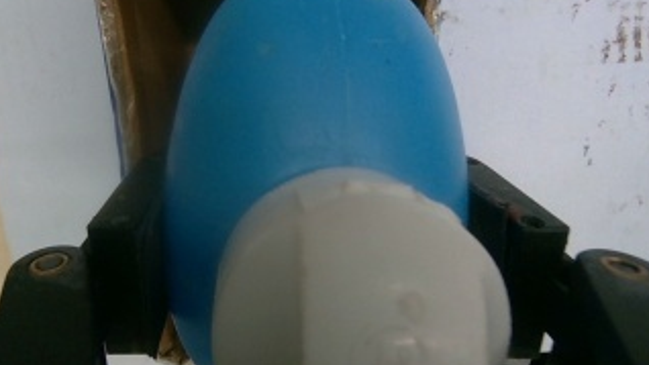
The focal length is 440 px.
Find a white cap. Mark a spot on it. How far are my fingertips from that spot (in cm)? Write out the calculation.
Where the fingertips would meet: at (299, 178), depth ~ 11.4 cm
White cap: at (362, 302), depth ~ 5.3 cm
Ahead = object depth - fingertip depth = 5.3 - 11.4 = -6.1 cm
Right of the fingertips ~ 0.2 cm
Down from the fingertips ~ 1.1 cm
Straight-line distance = sqrt(ahead**2 + right**2 + down**2) = sqrt((-6.1)**2 + 0.2**2 + 1.1**2) = 6.2 cm
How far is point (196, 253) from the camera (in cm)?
7.6
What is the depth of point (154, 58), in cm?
17.6
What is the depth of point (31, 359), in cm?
5.3
